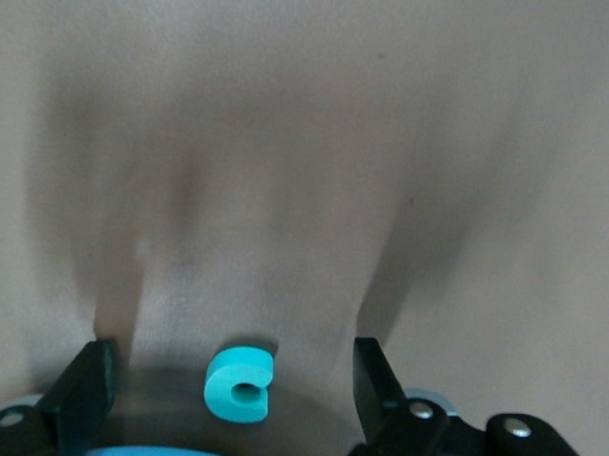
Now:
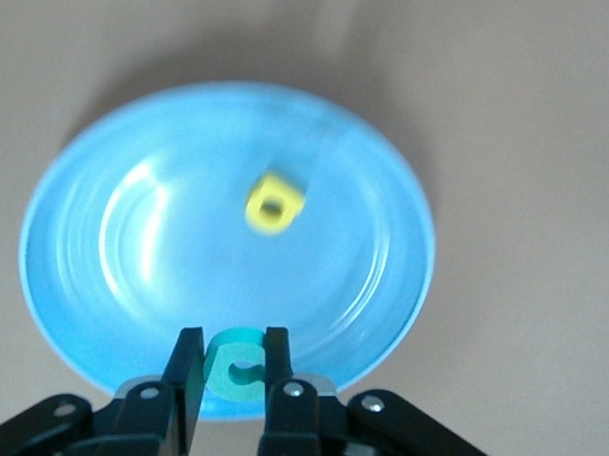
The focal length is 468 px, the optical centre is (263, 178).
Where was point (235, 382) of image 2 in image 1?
moved
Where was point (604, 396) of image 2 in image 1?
out of view
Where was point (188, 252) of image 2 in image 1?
out of view
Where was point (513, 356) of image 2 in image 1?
out of view
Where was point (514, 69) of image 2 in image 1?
[482, 366]
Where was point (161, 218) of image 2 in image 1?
out of view
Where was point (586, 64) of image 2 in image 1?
[585, 348]
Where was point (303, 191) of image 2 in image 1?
out of view
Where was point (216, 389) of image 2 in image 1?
moved
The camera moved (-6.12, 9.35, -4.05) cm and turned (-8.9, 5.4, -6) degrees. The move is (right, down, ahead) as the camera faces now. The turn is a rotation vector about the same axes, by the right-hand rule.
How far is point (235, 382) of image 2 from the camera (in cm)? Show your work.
Same point in image 1: it moved, so can't triangulate
Estimated depth ≈ 14.2 cm
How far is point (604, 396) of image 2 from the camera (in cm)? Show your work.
Same point in image 1: out of view, so can't triangulate
Estimated depth ≈ 32.2 cm
